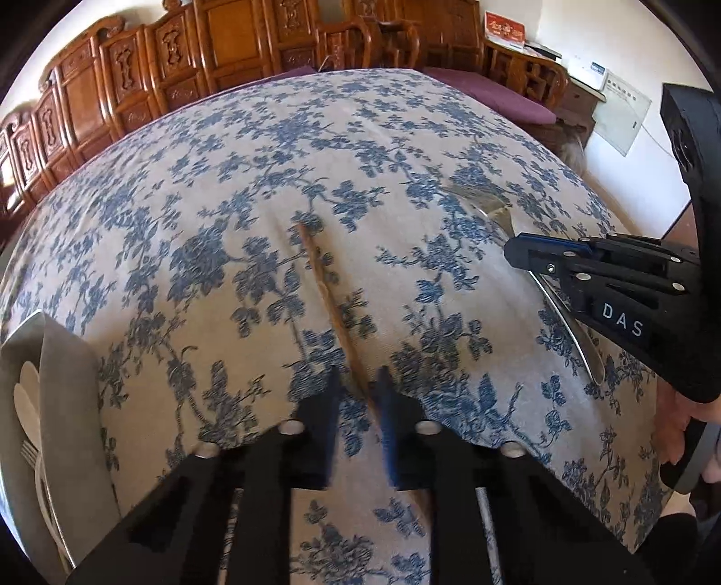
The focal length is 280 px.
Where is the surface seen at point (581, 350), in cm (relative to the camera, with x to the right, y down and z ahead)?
(14.1, 2.8, 13.4)

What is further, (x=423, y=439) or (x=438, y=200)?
(x=438, y=200)

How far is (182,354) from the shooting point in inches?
5.26

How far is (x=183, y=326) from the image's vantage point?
0.467 ft

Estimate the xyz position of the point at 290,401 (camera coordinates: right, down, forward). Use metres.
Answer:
(-0.033, 0.046, 0.125)

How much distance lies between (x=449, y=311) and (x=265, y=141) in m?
0.256

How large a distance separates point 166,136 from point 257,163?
0.259 m

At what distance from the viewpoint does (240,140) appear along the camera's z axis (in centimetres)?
25.3

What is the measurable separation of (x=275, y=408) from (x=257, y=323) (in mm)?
48

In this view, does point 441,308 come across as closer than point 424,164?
Yes

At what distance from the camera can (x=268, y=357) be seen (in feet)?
0.443

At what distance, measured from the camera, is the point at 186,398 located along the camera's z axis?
0.121 metres

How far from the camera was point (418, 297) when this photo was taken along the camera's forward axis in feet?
0.504

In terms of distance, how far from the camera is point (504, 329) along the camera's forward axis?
144mm

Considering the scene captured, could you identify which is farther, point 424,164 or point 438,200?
point 424,164

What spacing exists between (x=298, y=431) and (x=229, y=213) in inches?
7.05

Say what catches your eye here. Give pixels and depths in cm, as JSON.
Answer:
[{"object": "chopstick", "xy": [329, 297], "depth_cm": 15.3}]

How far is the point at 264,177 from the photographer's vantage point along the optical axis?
0.212 m
